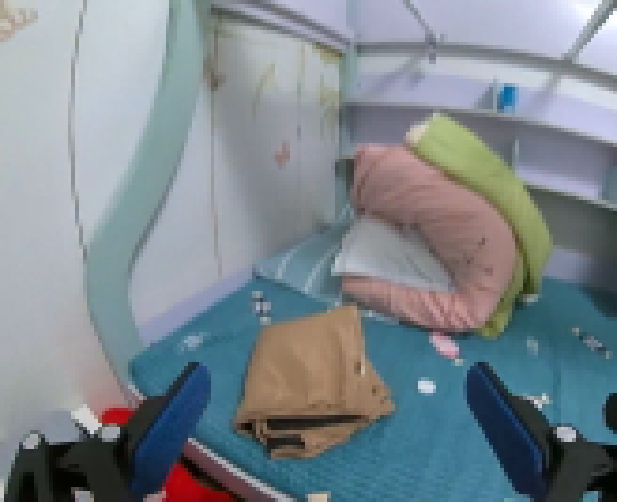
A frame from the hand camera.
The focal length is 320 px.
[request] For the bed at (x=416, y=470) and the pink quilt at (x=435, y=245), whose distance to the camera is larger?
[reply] The pink quilt is further away.
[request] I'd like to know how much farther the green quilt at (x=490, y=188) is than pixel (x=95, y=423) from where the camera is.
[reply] 23.2cm more distance.
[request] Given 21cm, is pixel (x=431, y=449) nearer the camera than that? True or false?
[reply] False.
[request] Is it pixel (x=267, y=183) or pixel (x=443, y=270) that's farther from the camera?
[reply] Pixel (x=267, y=183) is farther.
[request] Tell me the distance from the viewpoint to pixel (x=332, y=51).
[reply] Close to 119.1cm.
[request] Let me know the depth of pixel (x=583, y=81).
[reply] 81.0cm from the camera.
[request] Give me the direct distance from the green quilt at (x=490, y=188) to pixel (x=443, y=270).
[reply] ~26.7cm
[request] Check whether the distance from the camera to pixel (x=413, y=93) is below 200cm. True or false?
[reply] True.
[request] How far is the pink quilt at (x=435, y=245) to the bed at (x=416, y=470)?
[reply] My estimate is 57.3cm.
